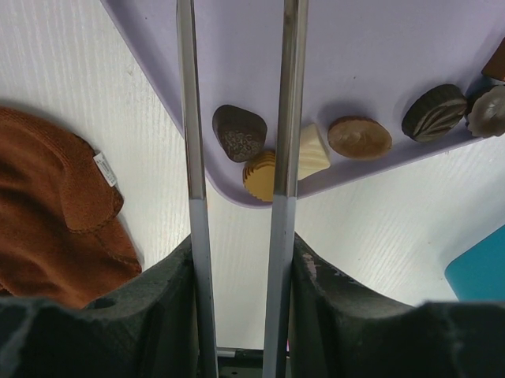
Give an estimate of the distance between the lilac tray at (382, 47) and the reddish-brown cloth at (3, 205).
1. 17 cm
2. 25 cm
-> 2
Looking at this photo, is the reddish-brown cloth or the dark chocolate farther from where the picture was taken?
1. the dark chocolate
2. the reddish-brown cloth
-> 2
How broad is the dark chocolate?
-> 3 cm
